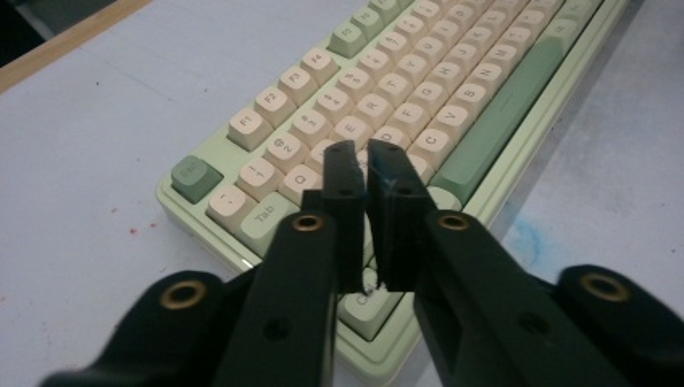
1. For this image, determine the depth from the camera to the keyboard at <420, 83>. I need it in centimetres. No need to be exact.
19
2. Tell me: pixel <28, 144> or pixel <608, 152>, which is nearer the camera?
pixel <608, 152>
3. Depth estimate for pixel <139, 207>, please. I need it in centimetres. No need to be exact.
21
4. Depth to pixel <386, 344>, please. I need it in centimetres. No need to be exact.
13
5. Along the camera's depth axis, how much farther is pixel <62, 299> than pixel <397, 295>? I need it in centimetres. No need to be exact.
5
